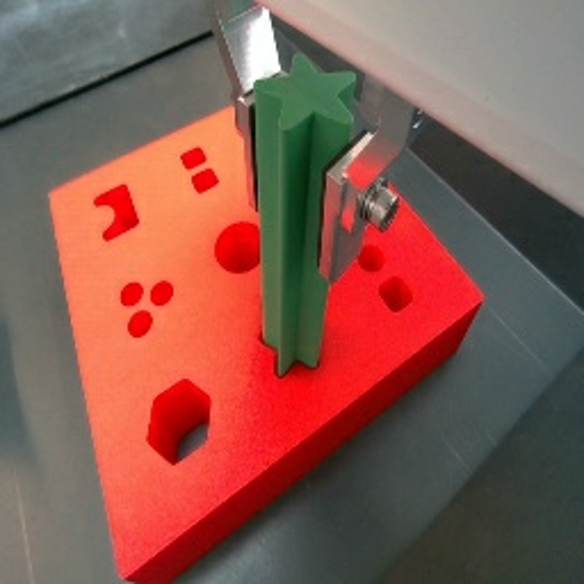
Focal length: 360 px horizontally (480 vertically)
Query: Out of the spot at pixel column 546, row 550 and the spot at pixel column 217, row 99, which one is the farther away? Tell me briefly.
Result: The spot at pixel column 217, row 99 is more distant.
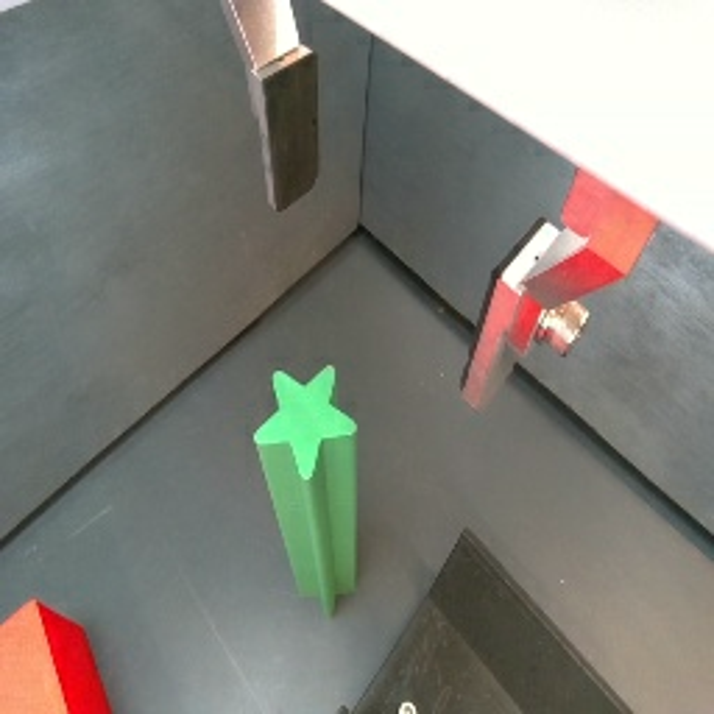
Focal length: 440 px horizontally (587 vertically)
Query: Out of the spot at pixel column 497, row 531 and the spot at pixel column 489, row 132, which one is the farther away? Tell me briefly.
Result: The spot at pixel column 489, row 132 is more distant.
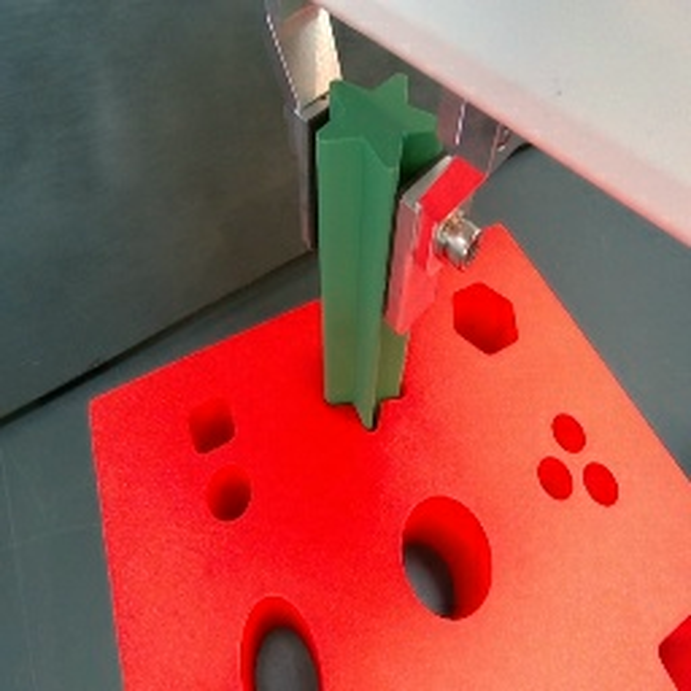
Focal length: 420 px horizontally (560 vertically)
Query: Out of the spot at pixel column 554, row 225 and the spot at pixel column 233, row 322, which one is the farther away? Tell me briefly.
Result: The spot at pixel column 554, row 225 is more distant.
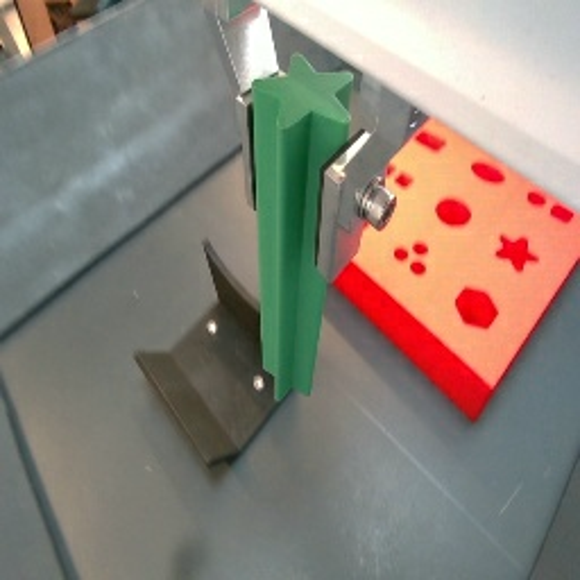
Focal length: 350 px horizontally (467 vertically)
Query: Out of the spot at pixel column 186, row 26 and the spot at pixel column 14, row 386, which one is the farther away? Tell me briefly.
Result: The spot at pixel column 186, row 26 is more distant.
